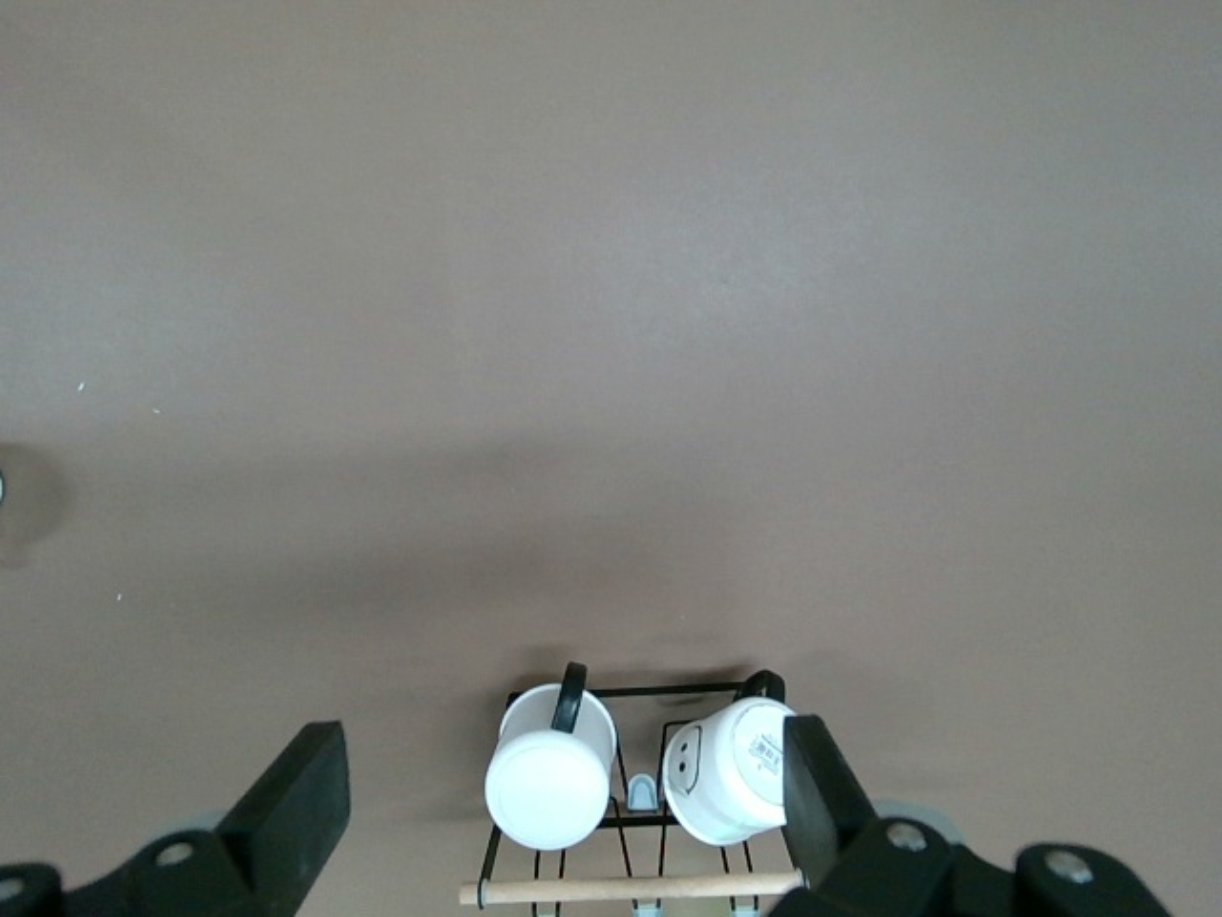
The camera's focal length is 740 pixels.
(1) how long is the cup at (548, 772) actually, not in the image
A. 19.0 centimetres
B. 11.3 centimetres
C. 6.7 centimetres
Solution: B
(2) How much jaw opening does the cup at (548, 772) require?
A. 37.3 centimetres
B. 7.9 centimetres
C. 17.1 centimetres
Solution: B
